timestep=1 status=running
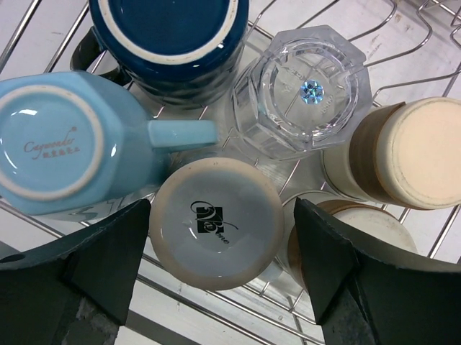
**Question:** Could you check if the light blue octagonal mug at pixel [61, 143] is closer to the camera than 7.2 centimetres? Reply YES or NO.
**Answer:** NO

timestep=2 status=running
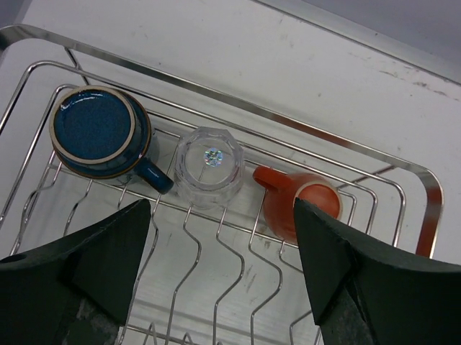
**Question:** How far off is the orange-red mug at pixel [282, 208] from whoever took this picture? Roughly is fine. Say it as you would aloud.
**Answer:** Twenty-two centimetres

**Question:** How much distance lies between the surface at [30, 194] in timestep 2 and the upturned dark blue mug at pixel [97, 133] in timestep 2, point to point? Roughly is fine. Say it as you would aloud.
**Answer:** Fifteen centimetres

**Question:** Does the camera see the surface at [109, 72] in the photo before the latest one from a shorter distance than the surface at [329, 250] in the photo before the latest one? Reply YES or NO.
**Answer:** NO

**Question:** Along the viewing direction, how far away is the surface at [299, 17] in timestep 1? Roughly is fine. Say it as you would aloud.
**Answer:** Twenty-six centimetres

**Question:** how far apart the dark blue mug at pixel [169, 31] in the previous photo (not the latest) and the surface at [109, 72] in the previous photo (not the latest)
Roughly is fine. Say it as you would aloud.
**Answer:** Nine centimetres

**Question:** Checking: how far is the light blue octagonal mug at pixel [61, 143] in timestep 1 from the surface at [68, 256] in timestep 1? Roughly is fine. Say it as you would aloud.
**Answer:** Five centimetres

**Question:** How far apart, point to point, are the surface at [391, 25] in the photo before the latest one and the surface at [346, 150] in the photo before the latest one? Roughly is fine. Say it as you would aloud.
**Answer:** Seventeen centimetres

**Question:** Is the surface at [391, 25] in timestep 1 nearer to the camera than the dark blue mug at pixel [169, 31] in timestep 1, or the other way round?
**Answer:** The dark blue mug at pixel [169, 31] in timestep 1

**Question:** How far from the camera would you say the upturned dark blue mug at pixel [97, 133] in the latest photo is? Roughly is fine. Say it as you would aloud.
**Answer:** Seventeen centimetres

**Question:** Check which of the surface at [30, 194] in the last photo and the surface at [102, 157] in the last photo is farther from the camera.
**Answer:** The surface at [30, 194] in the last photo

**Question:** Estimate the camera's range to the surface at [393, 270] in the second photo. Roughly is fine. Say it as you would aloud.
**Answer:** Six centimetres

